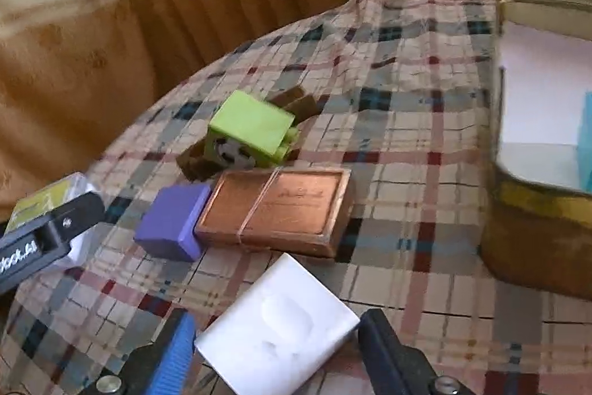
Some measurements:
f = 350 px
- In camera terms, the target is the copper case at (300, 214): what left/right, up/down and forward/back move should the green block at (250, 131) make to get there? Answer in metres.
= right by 0.024, then down by 0.043, then back by 0.026
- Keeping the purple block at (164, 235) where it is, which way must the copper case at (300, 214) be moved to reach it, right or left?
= left
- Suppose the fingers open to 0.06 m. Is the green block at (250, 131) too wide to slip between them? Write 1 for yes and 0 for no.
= 0
